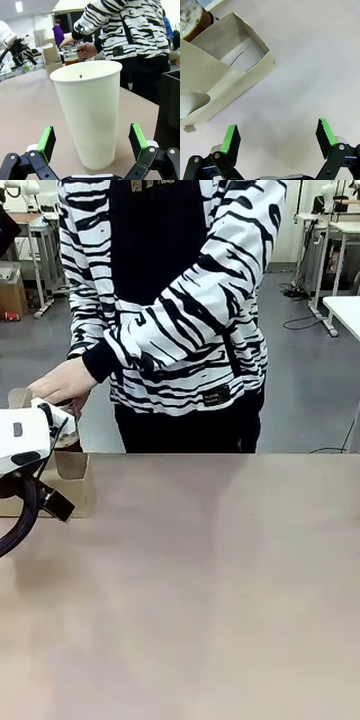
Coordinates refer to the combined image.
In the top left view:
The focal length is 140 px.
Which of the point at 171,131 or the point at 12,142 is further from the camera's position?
the point at 12,142

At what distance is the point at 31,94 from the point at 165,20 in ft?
10.974

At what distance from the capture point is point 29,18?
530.4 centimetres

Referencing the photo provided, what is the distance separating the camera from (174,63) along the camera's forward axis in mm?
3988

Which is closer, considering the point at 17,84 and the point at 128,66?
the point at 128,66

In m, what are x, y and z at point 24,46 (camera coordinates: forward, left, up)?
(0.622, 0.336, 0.227)

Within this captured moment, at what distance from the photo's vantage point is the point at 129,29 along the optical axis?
19.15 inches

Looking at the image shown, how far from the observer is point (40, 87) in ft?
2.146

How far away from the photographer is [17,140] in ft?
0.957

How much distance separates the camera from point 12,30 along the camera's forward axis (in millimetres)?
5117

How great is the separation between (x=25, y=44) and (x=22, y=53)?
5.0cm

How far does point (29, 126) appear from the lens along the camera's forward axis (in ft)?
1.139

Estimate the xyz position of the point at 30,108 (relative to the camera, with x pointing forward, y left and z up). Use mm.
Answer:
(449, 209, -65)

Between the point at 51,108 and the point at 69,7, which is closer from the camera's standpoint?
the point at 51,108

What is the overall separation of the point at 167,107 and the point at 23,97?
0.556 m

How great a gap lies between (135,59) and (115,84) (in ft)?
1.313

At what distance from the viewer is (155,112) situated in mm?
328

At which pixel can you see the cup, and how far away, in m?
[89,112], 0.146 m
